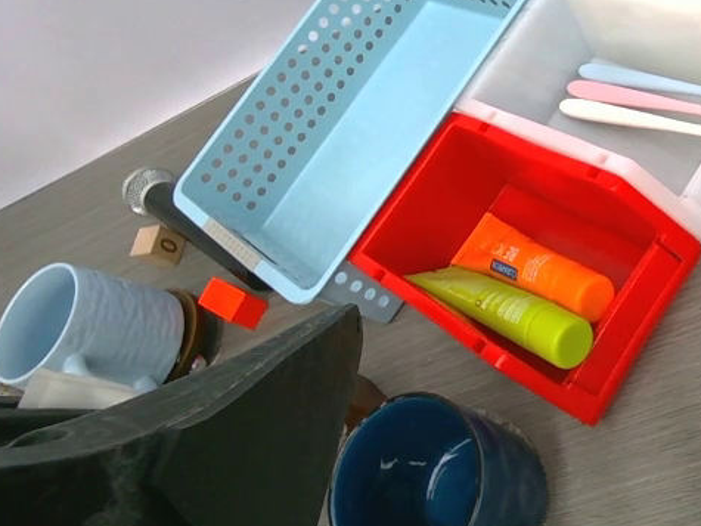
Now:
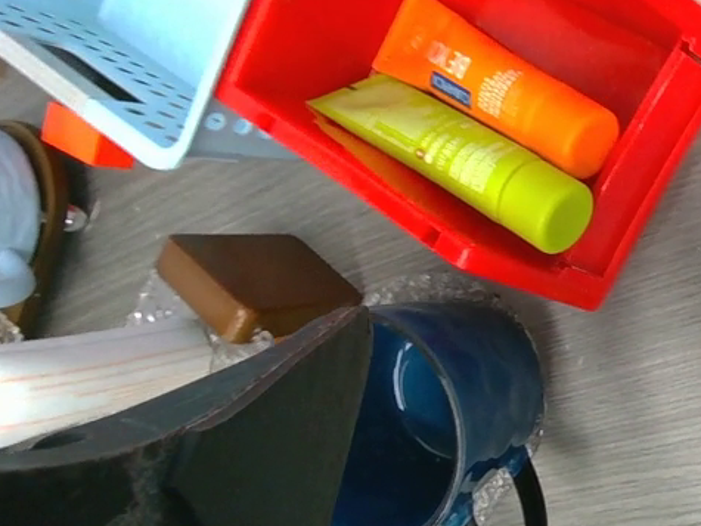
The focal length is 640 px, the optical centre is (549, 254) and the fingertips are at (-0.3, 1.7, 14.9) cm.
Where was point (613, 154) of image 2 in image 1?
[610, 308]
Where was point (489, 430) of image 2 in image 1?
[501, 497]
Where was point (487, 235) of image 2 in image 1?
[518, 353]
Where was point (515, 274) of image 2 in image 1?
[534, 378]
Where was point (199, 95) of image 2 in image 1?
[338, 257]
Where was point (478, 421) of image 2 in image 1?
[494, 483]
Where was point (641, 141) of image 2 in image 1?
[629, 300]
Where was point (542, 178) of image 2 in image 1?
[559, 313]
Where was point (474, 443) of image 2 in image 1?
[489, 497]
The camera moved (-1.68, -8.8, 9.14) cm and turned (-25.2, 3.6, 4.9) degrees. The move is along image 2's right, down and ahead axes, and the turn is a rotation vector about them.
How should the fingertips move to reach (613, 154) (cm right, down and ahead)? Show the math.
In image 1: (610, 308)
Lens distortion: small
Corrected for the turn = (610, 308) rotated by (25.2, -3.6, -4.9) degrees = (564, 13)
Disparity in y = 13 - 154 = -141 px
Pixels from centre = 13 - 254 = -241 px
Depth = (focal length * move down - pixels from centre * move ahead) / disparity = (640 * (-8.8) - (-241) * 9.14) / (-141) = (-5632 - (-2202.74)) / (-141) = -3429.26 / (-141) = 24.3 cm
Right of the camera = (x - centre x) * depth / focal length = (613 - 549) * 24.3 / 640 = 2.4 cm
Down from the camera = (y - centre y) * depth / focal length = (154 - 254) * 24.3 / 640 = -3.8 cm
From the fingertips = (right, down, depth) - fingertips = (2.4, -3.8, 24.3) - (-0.3, 1.7, 14.9) = (2.7, -5.5, 9.4) cm
If I closed now, would that point be between the fingertips? no
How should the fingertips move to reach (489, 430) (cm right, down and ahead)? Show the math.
In image 1: (501, 497)
Lens distortion: small
Corrected for the turn = (501, 497) rotated by (25.2, -3.6, -4.9) degrees = (472, 210)
Disparity in y = 210 - 430 = -220 px
Pixels from centre = 210 - 254 = -44 px
Depth = (focal length * move down - pixels from centre * move ahead) / disparity = (640 * (-8.8) - (-44) * 9.14) / (-220) = (-5632 - (-402.16)) / (-220) = -5229.84 / (-220) = 23.8 cm
Right of the camera = (x - centre x) * depth / focal length = (489 - 549) * 23.8 / 640 = -2.2 cm
Down from the camera = (y - centre y) * depth / focal length = (430 - 254) * 23.8 / 640 = 6.5 cm
From the fingertips = (right, down, depth) - fingertips = (-2.2, 6.5, 23.8) - (-0.3, 1.7, 14.9) = (-1.9, 4.8, 8.9) cm
If I closed now, would that point be between the fingertips? no
